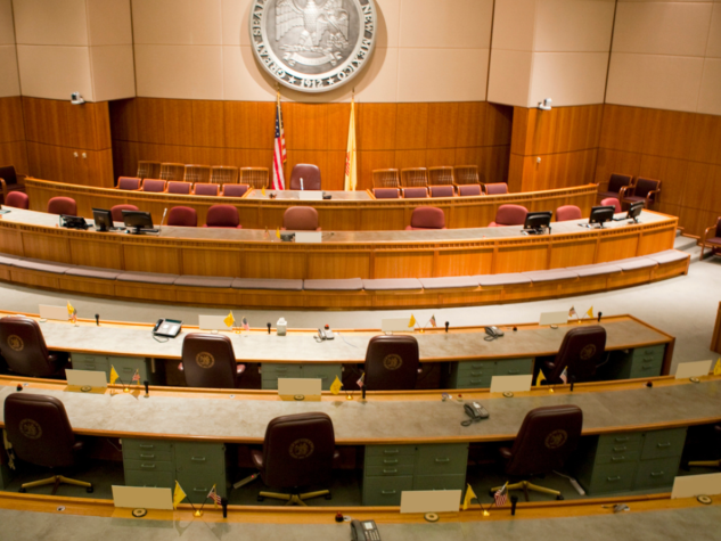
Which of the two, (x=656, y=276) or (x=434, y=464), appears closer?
(x=434, y=464)

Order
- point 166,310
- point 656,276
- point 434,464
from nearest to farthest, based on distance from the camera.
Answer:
point 434,464, point 166,310, point 656,276

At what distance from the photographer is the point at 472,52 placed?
14378mm

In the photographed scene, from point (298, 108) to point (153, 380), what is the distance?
885 cm

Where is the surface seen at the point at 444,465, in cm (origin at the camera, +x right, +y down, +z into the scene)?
(62, 144, 513)

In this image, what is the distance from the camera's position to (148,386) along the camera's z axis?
5.45m

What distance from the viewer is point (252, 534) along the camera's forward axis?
386 centimetres

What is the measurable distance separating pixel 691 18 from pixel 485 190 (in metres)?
4.88

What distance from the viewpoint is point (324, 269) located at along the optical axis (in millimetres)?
9651

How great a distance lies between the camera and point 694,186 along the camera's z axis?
45.0ft

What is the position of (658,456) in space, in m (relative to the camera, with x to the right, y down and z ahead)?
(2.37, 1.48, 5.63)

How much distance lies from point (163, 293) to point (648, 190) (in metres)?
9.93

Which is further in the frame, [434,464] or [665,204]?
[665,204]

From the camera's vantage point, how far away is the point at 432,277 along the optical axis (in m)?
9.91

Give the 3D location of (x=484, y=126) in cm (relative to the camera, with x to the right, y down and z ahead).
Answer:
(264, -308, 1497)

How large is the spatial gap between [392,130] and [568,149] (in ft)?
12.0

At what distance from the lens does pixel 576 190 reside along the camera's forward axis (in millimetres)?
13137

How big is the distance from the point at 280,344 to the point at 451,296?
12.5 feet

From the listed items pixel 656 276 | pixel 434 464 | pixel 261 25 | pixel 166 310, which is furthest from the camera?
pixel 261 25

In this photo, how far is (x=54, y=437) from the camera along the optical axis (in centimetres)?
483

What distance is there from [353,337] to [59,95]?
10.0 metres

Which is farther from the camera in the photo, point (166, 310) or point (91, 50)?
point (91, 50)

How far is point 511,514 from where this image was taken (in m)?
4.17
